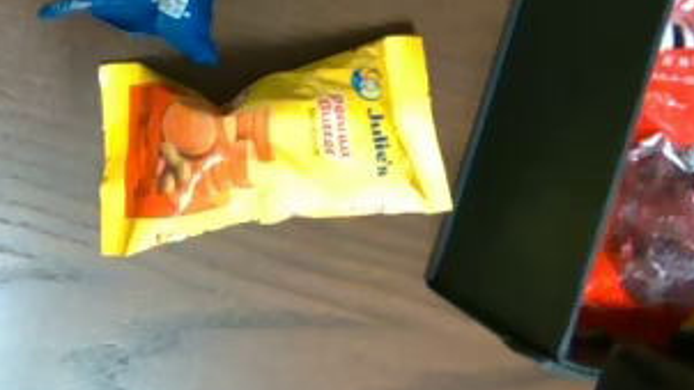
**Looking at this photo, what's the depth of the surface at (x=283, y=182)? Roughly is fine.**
About 10 inches.

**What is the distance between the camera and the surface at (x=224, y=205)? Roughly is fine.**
Roughly 9 inches.

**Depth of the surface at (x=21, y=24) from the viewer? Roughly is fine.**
It's about 9 inches away.

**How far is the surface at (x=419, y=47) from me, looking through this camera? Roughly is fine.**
11 inches from the camera.

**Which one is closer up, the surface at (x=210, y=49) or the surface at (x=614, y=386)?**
Looks like the surface at (x=614, y=386).

